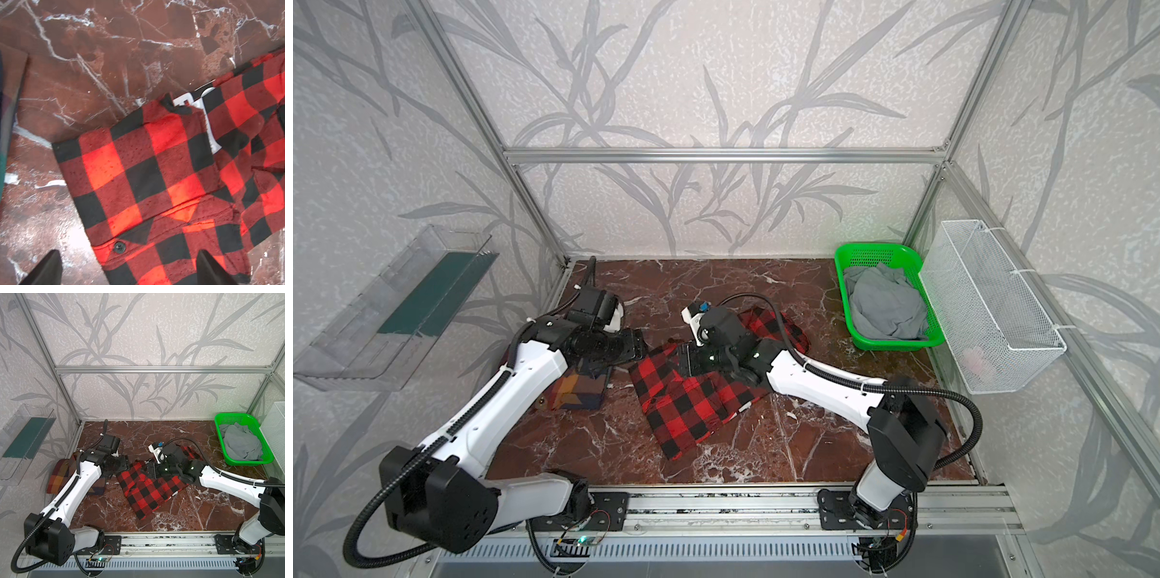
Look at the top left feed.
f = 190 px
**Question:** What's the depth of point (255, 57) in this frame? I need it in m. Roughly is fine.
**Answer:** 0.31 m

**Question:** Report the point-to-point distance between point (209, 113) and point (56, 78). I need it in m. Roughly is fine.
**Answer:** 0.20 m

**Question:** Give me the range from the camera to point (209, 113). I need it in m. Roughly is fine.
**Answer:** 0.27 m

